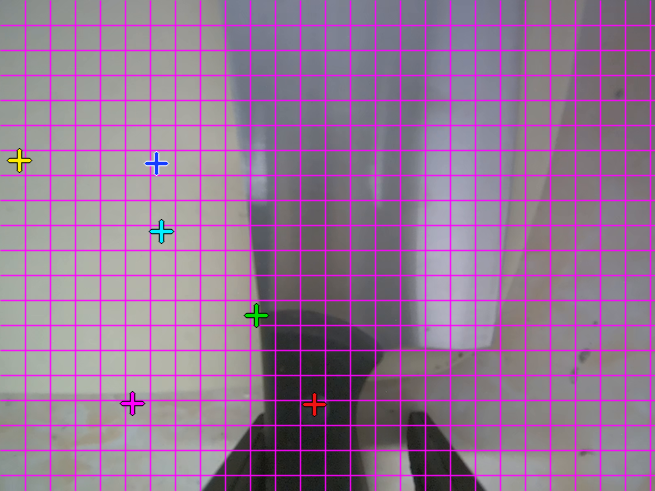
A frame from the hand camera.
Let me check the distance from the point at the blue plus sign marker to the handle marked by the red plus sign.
about 72 mm
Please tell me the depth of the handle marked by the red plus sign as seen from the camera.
about 73 mm
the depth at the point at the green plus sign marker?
about 80 mm
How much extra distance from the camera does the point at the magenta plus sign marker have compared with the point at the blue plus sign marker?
about 20 mm
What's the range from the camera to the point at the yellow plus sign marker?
about 76 mm
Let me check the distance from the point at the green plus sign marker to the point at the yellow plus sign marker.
about 71 mm
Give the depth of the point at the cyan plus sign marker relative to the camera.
about 78 mm
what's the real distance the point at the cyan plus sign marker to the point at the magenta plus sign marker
about 58 mm
